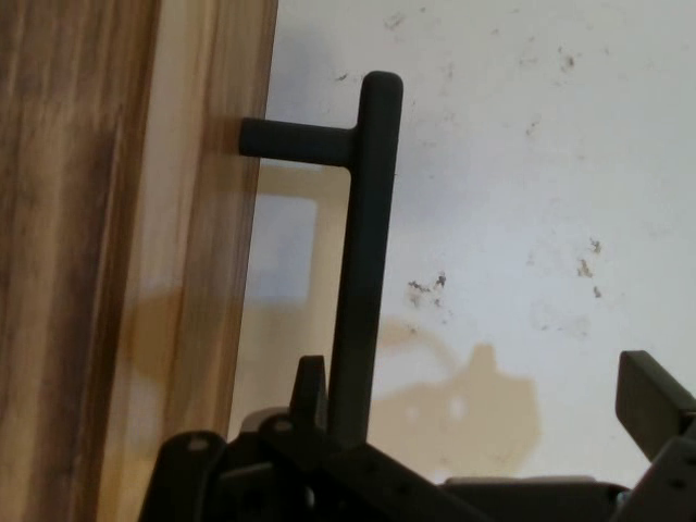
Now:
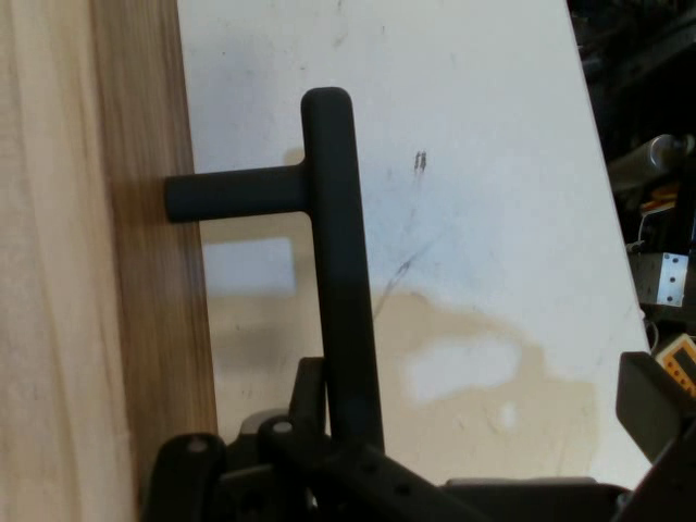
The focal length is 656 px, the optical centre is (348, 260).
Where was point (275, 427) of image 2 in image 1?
on the gripper
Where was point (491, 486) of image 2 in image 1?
on the gripper
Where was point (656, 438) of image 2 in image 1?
on the gripper
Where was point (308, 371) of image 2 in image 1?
on the gripper
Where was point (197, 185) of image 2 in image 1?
moved
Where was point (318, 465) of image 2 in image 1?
on the gripper
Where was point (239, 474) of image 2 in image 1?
on the gripper
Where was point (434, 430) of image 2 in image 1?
out of view
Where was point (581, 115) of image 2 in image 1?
out of view
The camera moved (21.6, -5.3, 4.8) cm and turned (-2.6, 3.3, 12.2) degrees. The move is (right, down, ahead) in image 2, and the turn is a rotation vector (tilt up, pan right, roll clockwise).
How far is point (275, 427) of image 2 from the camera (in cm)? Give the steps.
In image 1: it moves with the camera, so can't triangulate
Estimated depth ~ 12.9 cm
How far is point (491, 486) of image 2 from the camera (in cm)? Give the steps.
In image 1: it moves with the camera, so can't triangulate
Estimated depth ~ 11.1 cm
